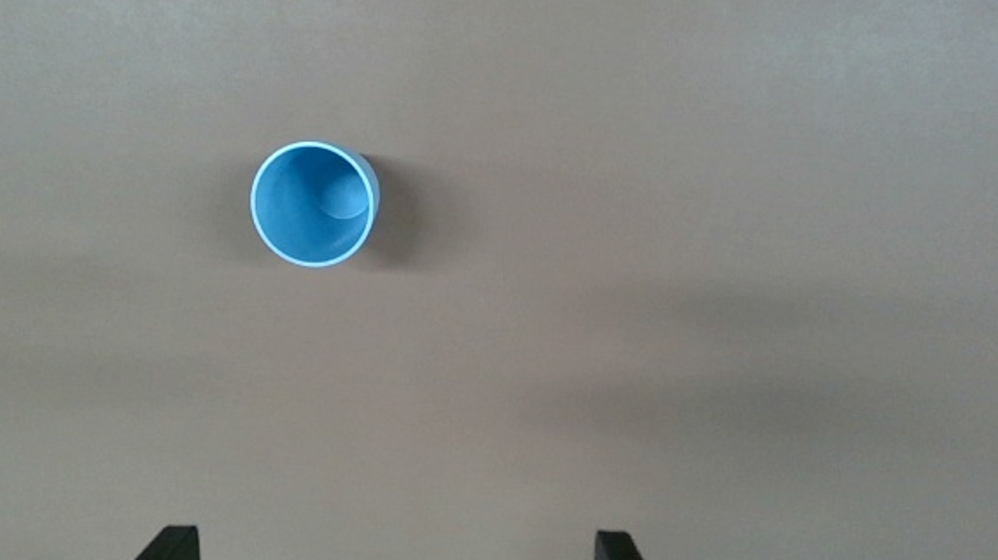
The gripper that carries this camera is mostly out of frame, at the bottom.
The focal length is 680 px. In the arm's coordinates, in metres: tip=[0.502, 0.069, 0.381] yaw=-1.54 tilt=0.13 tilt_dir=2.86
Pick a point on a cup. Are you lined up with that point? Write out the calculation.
Cup: pixel (314, 205)
Where the gripper would land: (448, 257)
Offset right in the image ≈ -0.103 m
Offset up in the image ≈ 0.042 m
Image right, in the arm's axes = (cos(yaw), sin(yaw)) = (cos(-1.54), sin(-1.54)) = (0.031, -1.000)
Image up, in the arm's axes = (-sin(yaw), cos(yaw)) = (1.000, 0.031)
Move = offset right × image right + offset up × image up = -0.103 × (0.031, -1.000) + 0.042 × (1.000, 0.031) = (0.039, 0.104) m
Target = tip + move = (0.502, 0.069) + (0.039, 0.104) = (0.541, 0.173) m
Length of the move = √(0.039² + 0.104²) = 0.111 m
Lined up (within 0.02 m)? 0.111 ≥ 0.02, so no
